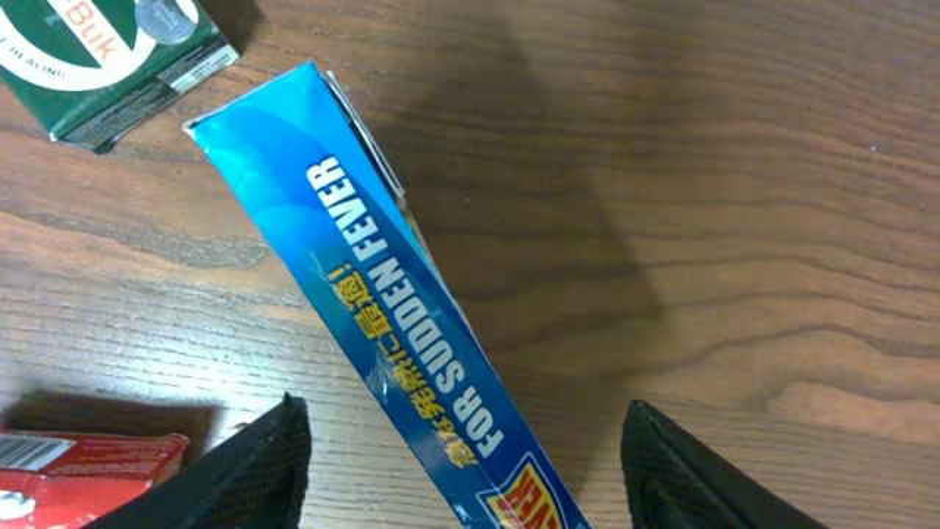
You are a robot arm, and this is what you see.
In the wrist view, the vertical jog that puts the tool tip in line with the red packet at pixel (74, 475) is 5.1cm down.
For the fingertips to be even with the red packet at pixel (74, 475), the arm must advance 3.4cm.
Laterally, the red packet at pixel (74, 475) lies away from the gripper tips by 12.3cm to the left.
